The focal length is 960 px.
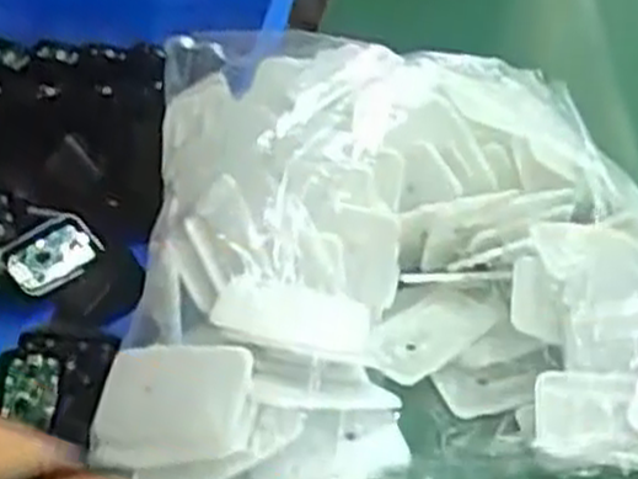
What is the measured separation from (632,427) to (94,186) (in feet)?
1.593

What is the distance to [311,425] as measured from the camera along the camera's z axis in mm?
394

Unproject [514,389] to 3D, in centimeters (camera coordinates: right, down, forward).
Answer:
(9.2, 7.1, 44.1)

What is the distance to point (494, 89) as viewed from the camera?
0.556m

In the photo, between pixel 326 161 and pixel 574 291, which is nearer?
pixel 574 291

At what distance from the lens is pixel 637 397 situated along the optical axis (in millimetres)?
407

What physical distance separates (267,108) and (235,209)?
0.080m

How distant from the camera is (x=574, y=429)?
40.1 cm

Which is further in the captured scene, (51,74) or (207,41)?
(51,74)

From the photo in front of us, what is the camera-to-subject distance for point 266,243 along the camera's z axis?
447 millimetres

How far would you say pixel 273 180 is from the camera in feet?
1.577

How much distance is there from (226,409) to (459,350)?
4.92 inches

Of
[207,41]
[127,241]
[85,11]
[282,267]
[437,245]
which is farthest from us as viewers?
[85,11]

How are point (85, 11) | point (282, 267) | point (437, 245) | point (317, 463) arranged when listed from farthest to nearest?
point (85, 11), point (437, 245), point (282, 267), point (317, 463)

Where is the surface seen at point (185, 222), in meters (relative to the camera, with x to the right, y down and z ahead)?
(-0.063, -0.008, 0.467)

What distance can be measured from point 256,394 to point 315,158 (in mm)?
143

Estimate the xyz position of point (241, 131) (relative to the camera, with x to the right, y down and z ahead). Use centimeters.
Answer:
(-4.1, -5.8, 52.7)

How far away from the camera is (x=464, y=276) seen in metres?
0.489

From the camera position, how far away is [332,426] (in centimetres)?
39.5

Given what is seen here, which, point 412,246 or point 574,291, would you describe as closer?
point 574,291

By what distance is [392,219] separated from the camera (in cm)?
49.3

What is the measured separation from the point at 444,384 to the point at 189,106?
244mm
